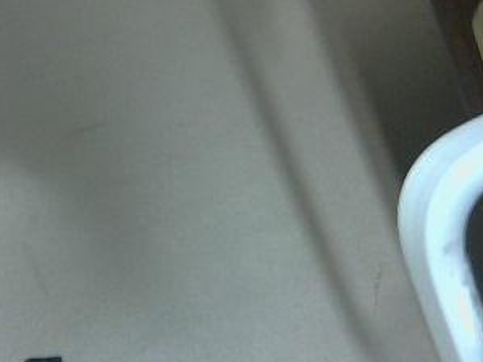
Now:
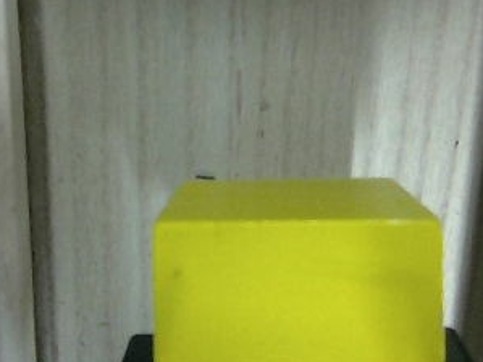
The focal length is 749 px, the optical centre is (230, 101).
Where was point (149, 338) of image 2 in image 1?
on the gripper
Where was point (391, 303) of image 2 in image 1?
out of view
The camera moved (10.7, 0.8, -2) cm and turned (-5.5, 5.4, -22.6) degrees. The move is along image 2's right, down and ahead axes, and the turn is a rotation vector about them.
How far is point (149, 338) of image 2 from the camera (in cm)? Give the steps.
Same point in image 1: it moves with the camera, so can't triangulate
Depth: about 15.1 cm
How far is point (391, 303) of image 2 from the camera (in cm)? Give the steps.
Same point in image 1: out of view, so can't triangulate
Depth: about 12.8 cm
